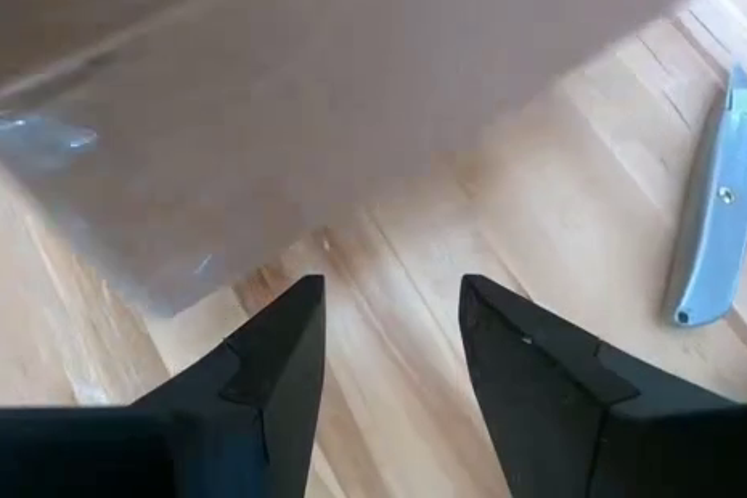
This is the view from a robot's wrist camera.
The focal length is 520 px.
Q: I need to center on the grey utility knife. Shift left or right?
A: right
Q: What forward distance along the gripper's pointing direction separates the fingertips from the grey utility knife, in m? Number only.
A: 0.169
